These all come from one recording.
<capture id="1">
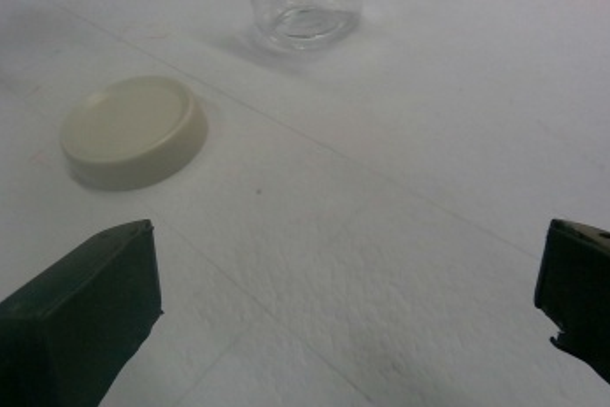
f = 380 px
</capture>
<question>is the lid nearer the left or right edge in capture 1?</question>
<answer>left</answer>
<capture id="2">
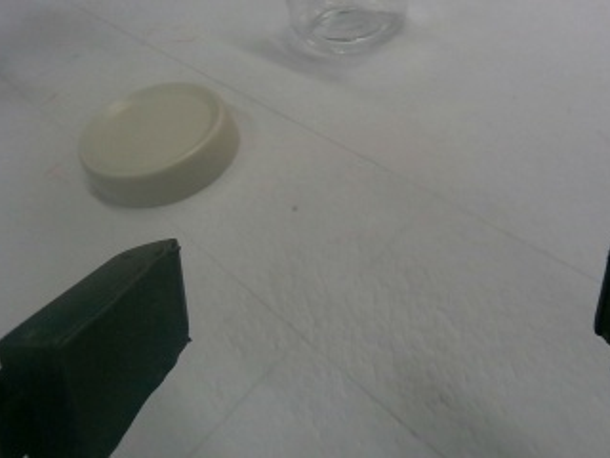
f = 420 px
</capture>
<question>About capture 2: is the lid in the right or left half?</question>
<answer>left</answer>
